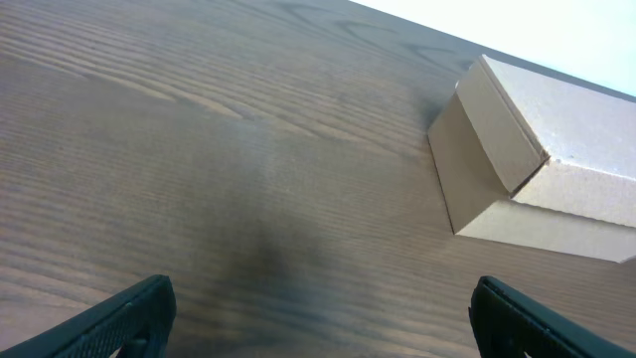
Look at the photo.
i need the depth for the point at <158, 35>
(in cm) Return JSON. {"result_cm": 34.2}
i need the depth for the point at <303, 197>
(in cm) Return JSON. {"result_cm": 26.3}
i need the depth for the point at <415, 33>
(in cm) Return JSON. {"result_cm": 53.2}
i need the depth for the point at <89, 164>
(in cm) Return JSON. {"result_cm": 23.0}
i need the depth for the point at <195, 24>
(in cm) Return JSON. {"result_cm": 37.3}
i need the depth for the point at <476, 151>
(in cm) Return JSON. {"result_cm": 27.7}
